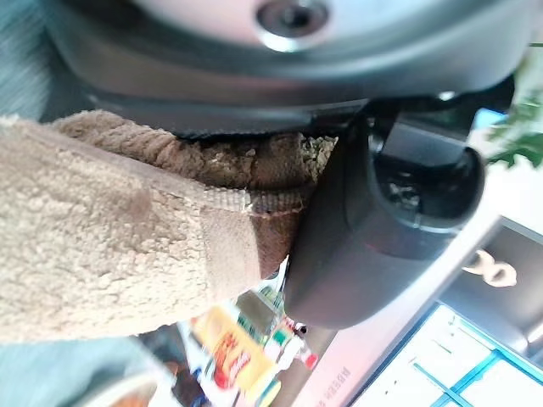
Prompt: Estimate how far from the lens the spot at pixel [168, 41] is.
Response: 4.5cm

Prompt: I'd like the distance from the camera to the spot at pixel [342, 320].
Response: 9.0cm

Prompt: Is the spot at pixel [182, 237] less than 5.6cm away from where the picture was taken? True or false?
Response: false

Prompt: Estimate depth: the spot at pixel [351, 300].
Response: 8.0cm

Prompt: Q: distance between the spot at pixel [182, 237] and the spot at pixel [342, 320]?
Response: 6.0cm

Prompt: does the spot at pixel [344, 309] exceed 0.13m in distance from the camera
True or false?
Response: false

